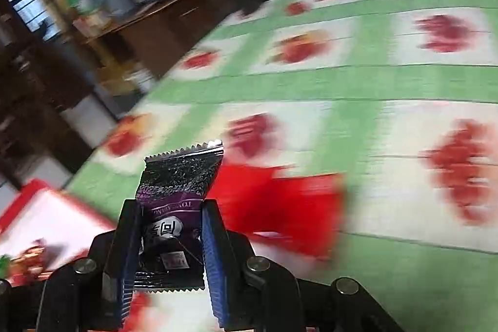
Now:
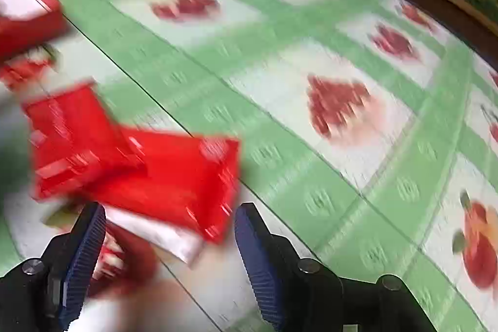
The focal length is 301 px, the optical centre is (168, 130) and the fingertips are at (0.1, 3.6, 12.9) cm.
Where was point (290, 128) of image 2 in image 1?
[444, 242]
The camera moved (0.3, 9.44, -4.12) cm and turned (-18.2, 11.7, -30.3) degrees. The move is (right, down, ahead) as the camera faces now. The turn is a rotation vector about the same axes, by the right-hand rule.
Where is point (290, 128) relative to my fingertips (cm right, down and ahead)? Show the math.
In image 1: (444, 242)
Lens distortion: too large to triangulate
Depth by eye ≈ 20.9 cm
Right of the camera ≈ 9.0 cm
Down from the camera ≈ -0.1 cm
From the fingertips = (right, down, depth) - fingertips = (9.0, -0.1, 20.9) - (0.1, 3.6, 12.9) = (8.9, -3.7, 8.0) cm
Would the fingertips close on that exact spot? no
